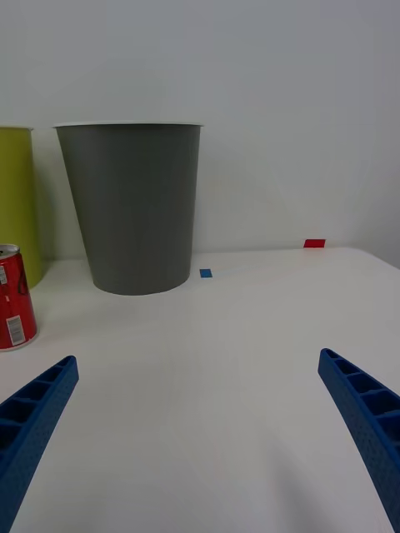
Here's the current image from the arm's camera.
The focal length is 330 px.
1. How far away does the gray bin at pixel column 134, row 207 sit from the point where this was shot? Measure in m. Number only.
0.416
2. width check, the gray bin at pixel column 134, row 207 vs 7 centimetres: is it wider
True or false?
True.
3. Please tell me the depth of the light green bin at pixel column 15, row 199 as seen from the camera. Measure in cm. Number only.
44.0
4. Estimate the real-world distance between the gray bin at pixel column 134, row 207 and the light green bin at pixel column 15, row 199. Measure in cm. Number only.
17.0
